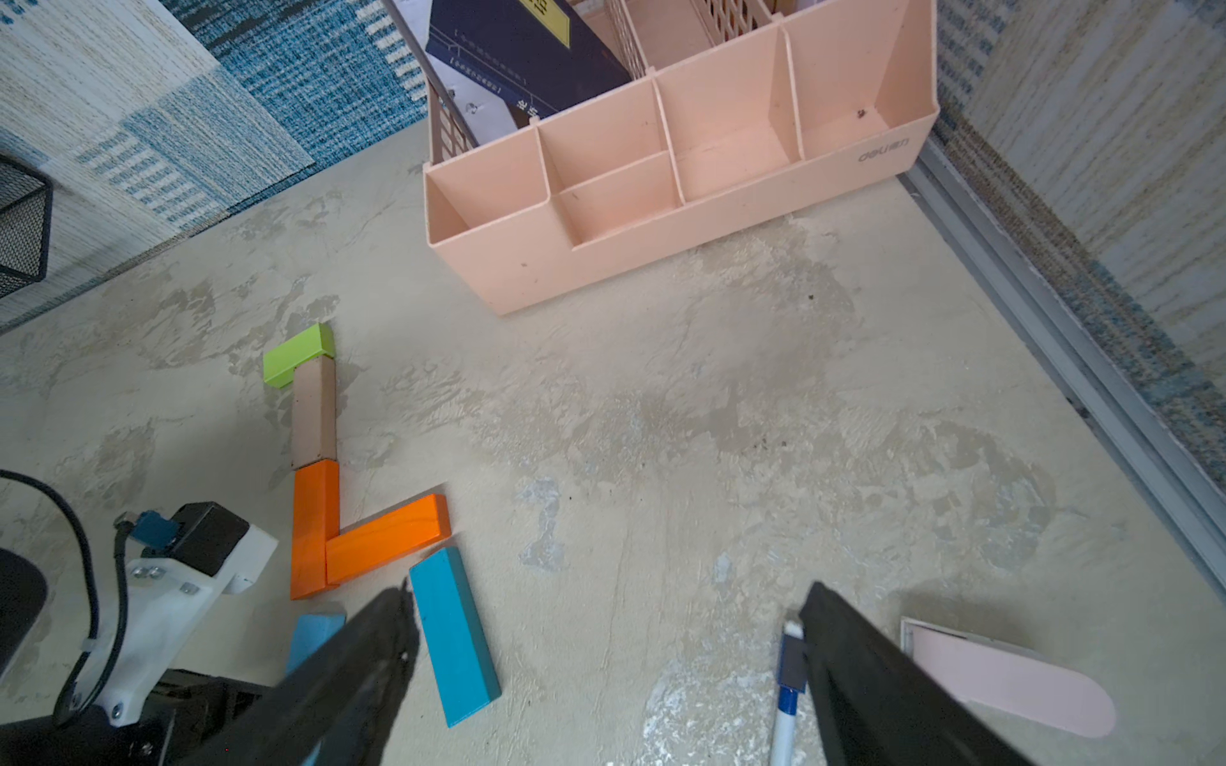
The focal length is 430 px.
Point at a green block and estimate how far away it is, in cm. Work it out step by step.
Pixel: (312, 344)
Edges: (264, 375), (332, 336)
Size in the image = √((332 - 264)² + (375 - 336)²) = 78 px
Physical size ≈ 6.8 cm
Depth = focal length × physical size / size in the image = 430 × 6.8 / 78 = 37.5 cm
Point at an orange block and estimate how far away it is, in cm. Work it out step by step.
Pixel: (415, 525)
Edges: (327, 564), (447, 512)
Size in the image = √((447 - 327)² + (564 - 512)²) = 131 px
Physical size ≈ 9.5 cm
Depth = focal length × physical size / size in the image = 430 × 9.5 / 131 = 31.2 cm
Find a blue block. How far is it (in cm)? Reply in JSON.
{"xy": [466, 679], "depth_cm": 25.4}
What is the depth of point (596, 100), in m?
0.277
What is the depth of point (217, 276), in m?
0.482
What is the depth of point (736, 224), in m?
0.317
